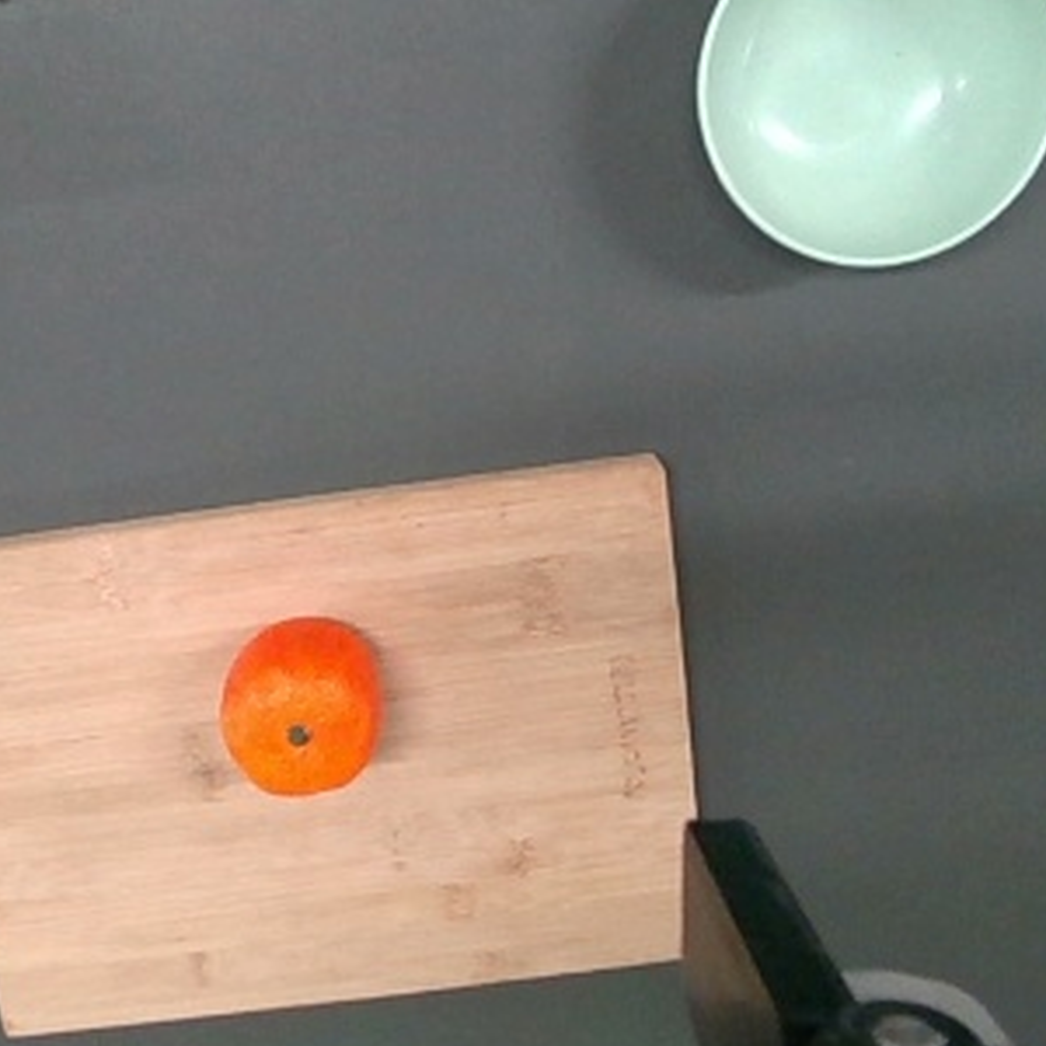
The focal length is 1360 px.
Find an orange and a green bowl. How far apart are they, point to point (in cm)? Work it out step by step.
Orange: pixel (305, 702), depth ≈ 53.0 cm
Green bowl: pixel (883, 47), depth ≈ 52.4 cm
Difference in the image plane ≈ 34.1 cm
Depth difference = 53.0 − 52.4 = 0.6 cm
Distance = √(difference in the image plane² + depth difference²) = √(34.1² + 0.6²) = 34.1 cm
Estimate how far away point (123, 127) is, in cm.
54.7
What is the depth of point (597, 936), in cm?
61.5
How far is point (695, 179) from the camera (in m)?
0.551
